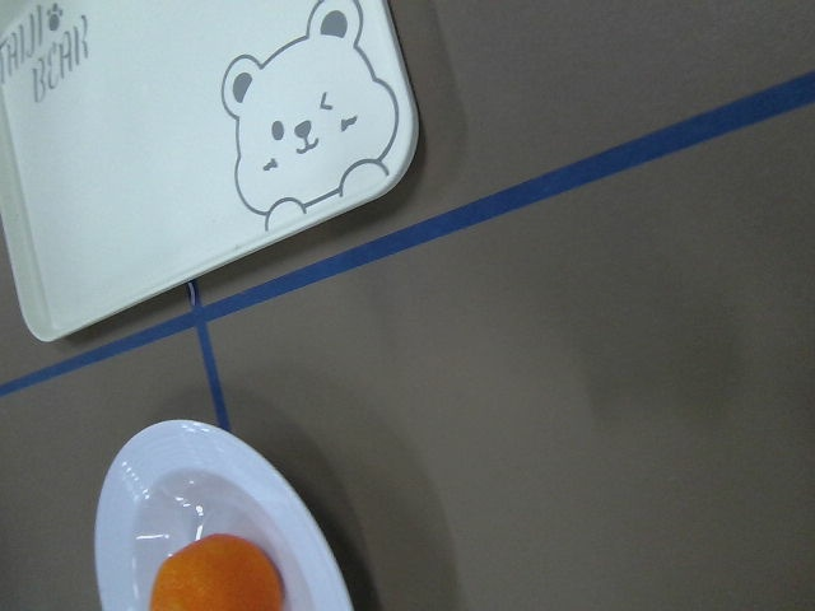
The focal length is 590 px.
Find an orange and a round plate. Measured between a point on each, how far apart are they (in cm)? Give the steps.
Orange: at (222, 572), depth ≈ 31.5 cm
Round plate: at (185, 483), depth ≈ 35.2 cm
Gap in the image plane ≈ 5.0 cm
Depth gap = 35.2 − 31.5 = 3.7 cm
Distance = √(gap in the image plane² + depth gap²) = √(5.0² + 3.7²) = 6.2 cm
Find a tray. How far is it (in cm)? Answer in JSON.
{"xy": [180, 136], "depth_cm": 36.7}
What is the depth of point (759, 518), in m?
0.22
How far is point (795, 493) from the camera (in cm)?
21.0
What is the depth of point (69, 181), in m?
0.44
